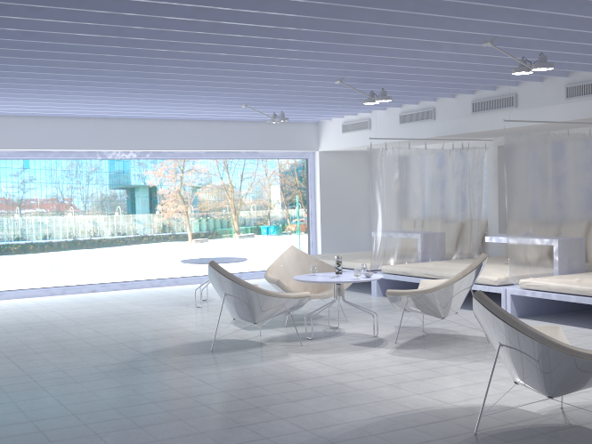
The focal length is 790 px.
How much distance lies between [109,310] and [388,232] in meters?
3.58

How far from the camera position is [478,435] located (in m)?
4.15

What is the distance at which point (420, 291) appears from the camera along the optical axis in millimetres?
6521

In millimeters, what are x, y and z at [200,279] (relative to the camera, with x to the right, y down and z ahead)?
(-1445, 877, 11888)

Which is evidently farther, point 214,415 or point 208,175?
point 208,175

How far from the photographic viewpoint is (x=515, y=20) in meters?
5.70

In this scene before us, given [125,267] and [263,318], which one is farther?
[125,267]

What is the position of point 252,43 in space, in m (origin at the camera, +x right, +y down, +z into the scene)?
(-0.34, -1.40, 6.20)

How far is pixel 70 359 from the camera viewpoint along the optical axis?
20.8 ft

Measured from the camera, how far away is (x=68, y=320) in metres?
8.43

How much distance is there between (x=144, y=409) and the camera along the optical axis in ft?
15.6

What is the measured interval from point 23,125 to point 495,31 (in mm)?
6702

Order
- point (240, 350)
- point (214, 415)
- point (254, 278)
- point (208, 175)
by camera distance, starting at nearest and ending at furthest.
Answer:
point (214, 415), point (240, 350), point (254, 278), point (208, 175)

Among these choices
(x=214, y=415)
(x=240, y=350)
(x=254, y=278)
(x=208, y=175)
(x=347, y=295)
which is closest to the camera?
(x=214, y=415)

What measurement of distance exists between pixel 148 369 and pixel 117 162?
24.7 ft

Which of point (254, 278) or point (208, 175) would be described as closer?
point (254, 278)

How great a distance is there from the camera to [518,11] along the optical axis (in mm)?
5707

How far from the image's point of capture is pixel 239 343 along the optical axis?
688 cm

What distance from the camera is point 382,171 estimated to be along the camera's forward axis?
989 centimetres

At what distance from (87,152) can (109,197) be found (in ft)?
6.35

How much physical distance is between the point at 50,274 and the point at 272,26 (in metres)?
8.09

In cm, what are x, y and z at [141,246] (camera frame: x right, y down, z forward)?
(-258, 42, 1311)

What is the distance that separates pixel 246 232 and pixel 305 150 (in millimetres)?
2239
